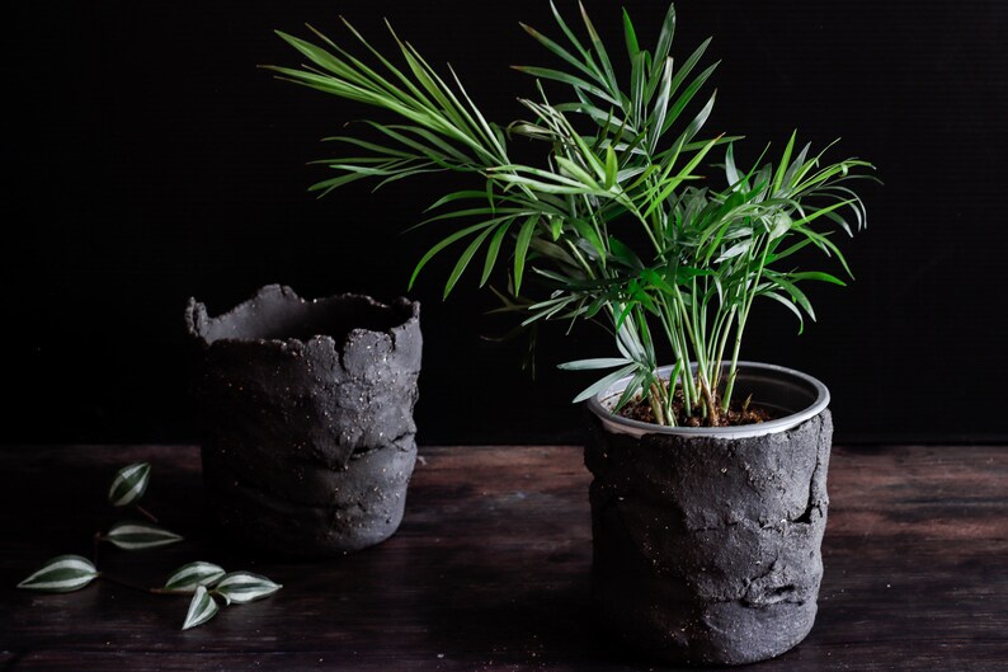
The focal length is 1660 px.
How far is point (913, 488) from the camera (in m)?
1.048
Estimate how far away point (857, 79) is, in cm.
107.6
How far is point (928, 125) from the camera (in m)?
1.085
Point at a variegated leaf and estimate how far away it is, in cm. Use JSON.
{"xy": [61, 574], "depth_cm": 93.1}
